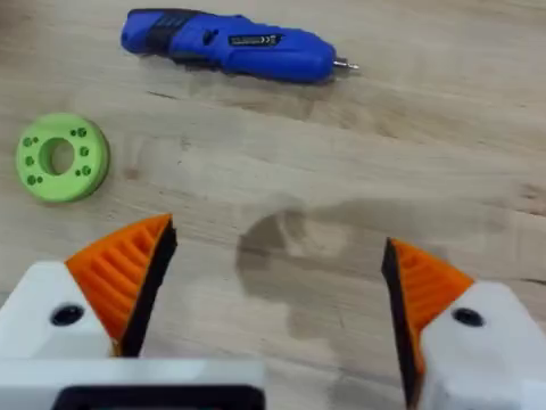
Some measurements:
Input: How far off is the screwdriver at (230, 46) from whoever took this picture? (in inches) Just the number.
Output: 14.7
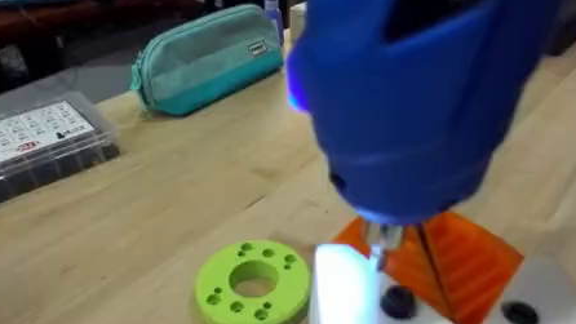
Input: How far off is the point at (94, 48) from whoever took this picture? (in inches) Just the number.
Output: 118.6
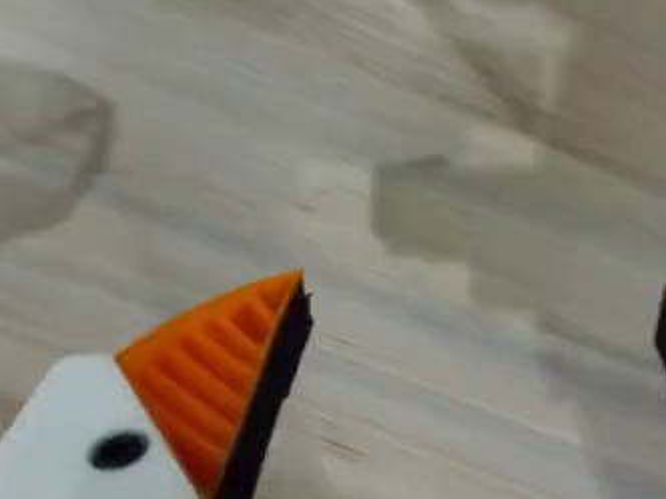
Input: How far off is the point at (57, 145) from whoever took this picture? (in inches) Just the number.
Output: 15.8
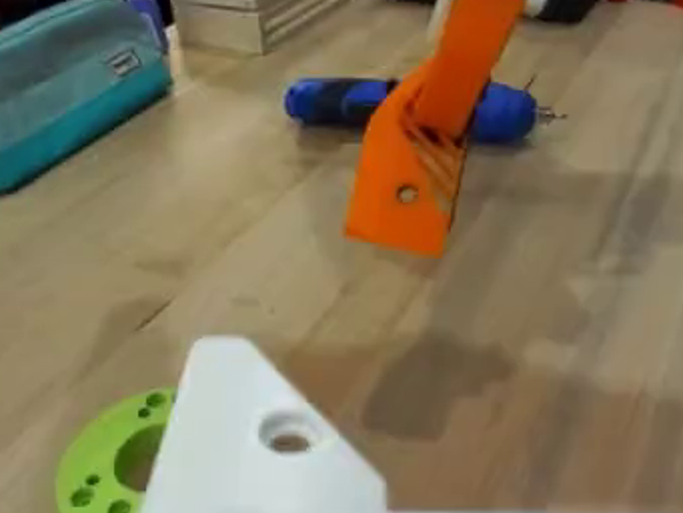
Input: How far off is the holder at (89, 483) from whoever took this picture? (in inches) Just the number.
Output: 13.2
